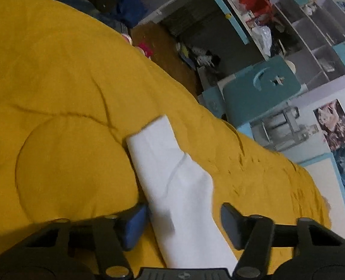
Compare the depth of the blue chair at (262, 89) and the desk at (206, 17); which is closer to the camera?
The blue chair is nearer the lens.
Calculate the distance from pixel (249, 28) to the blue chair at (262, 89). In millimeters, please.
Roughly 973 millimeters in a straight line.
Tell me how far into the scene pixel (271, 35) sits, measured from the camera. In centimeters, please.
190.5 centimeters.
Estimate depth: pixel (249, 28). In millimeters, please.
The camera is 1704 millimeters from pixel (249, 28).
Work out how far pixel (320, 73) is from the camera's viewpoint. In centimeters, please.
It's roughly 166.2 centimeters from the lens.
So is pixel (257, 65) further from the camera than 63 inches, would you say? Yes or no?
no
